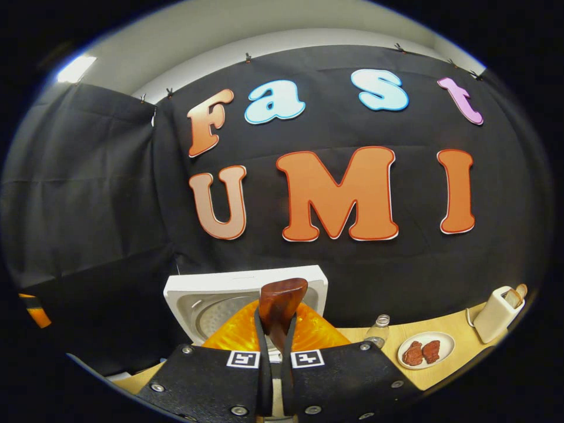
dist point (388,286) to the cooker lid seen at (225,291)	54.4 cm
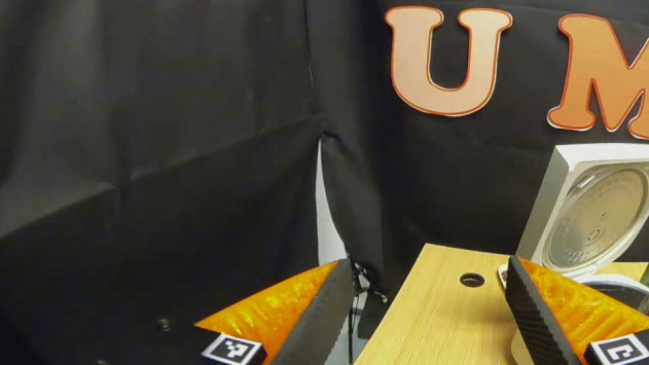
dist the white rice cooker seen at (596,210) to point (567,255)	9.2 cm
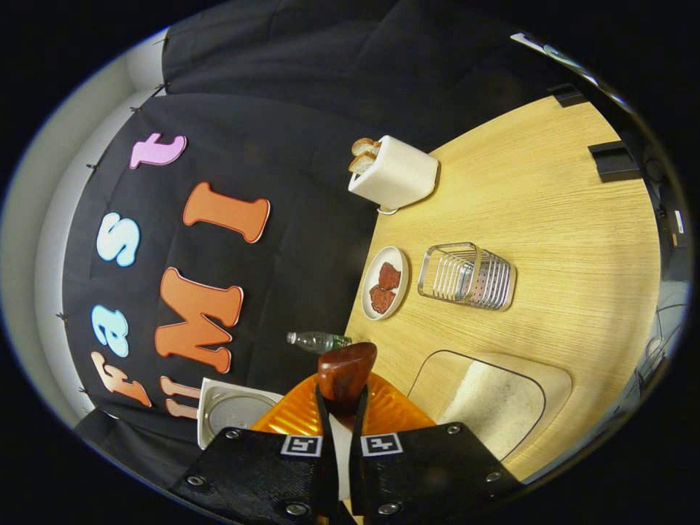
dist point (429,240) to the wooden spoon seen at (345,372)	44.5 cm
